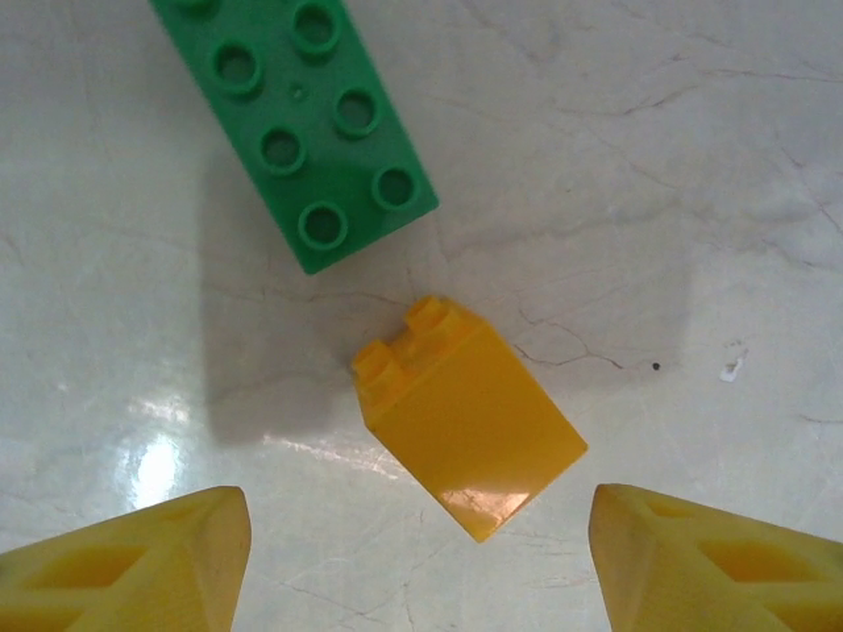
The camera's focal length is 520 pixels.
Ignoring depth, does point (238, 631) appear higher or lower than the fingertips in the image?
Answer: In the image, point (238, 631) appears lower than the fingertips.
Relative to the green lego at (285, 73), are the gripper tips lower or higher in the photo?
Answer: In the photo, the gripper tips appear lower than the green lego at (285, 73).
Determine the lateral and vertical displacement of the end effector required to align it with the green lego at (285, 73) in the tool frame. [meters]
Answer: You'd move 0.025 meters left and 0.071 meters up.
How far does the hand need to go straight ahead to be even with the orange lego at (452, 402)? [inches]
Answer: Still 0.6 inches.
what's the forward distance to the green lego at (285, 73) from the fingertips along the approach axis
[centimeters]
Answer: 3.8 centimeters or so.
